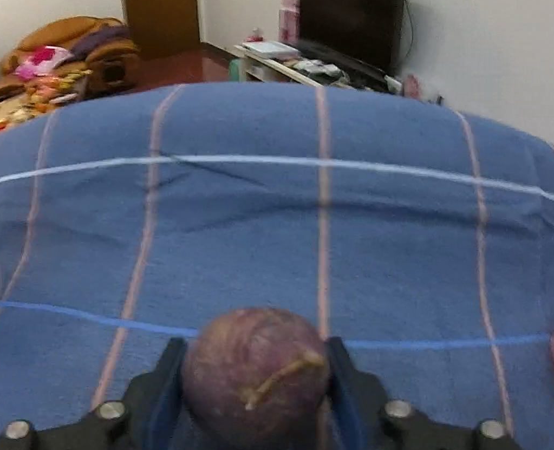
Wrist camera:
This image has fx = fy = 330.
Query: which one is more distant the point at (156, 426) or the point at (73, 399)
Result: point at (73, 399)
Query: Tell me by how much the point at (193, 69) is farther from the camera than the point at (259, 196). Give it in millimeters. Digits only.
Result: 2958
Query: How far is the point at (522, 232) from me, looking through this camera? Give it in millimeters. Digits only.
Result: 158
Query: what depth is the point at (277, 251) at
Give it in millimeters. Digits only.
Result: 159
Query: For this image, determine the depth of the point at (459, 379). Give it in millimeters. Digits only.
Result: 121
Query: If you stretched a string from the point at (193, 69) straight to the point at (277, 251), how long would it be? Give it in millimeters. Digits only.
Result: 3498
